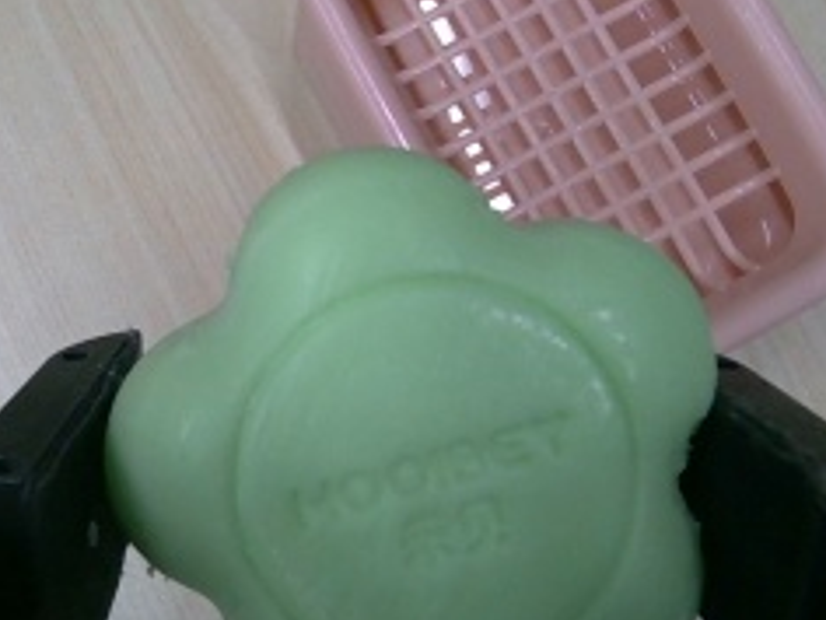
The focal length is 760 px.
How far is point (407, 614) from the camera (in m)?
0.063
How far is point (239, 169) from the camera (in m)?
0.188
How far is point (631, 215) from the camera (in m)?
0.170
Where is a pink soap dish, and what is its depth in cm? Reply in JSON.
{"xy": [544, 43], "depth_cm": 17.3}
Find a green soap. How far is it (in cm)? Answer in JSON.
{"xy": [397, 443], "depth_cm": 6.2}
